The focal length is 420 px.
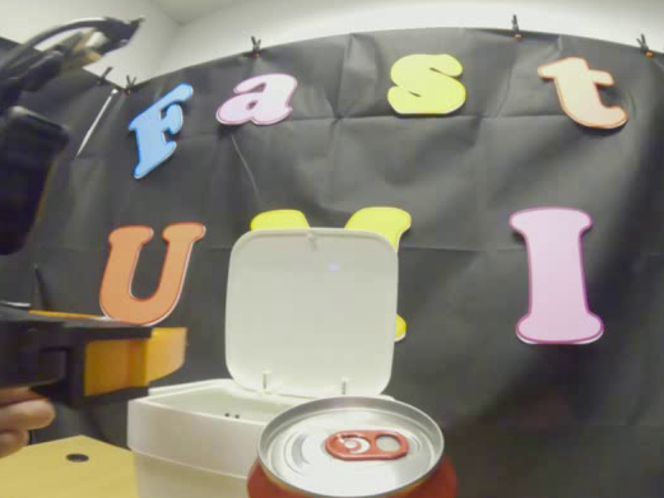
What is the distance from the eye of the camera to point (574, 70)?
80.5cm

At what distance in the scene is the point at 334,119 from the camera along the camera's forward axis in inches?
38.99

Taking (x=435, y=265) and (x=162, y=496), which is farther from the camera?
(x=435, y=265)

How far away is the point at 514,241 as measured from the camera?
73.6 cm

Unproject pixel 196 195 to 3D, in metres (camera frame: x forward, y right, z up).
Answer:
(1.010, -0.345, 0.169)

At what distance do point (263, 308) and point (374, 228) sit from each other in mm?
446

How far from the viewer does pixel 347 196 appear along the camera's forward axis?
2.920ft

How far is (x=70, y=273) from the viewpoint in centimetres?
100.9

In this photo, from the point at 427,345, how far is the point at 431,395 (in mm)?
107

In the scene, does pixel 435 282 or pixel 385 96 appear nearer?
pixel 435 282

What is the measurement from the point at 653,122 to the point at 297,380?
97.3 centimetres

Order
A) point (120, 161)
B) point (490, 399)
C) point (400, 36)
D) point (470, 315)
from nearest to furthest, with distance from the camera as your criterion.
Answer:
point (490, 399), point (470, 315), point (400, 36), point (120, 161)

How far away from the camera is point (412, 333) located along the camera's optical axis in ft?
2.441

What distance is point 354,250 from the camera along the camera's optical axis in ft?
1.422

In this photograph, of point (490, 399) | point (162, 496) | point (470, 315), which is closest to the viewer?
point (162, 496)

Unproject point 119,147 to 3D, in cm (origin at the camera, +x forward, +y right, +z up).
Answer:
(118.5, -69.3, 42.0)

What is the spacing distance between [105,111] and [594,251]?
1590 millimetres

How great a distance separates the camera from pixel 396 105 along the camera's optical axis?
0.951 metres

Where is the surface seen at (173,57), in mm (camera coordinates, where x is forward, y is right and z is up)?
(1463, -661, 963)

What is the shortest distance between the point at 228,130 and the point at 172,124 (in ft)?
0.773

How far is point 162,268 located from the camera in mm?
953

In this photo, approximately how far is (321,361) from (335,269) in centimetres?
11.2
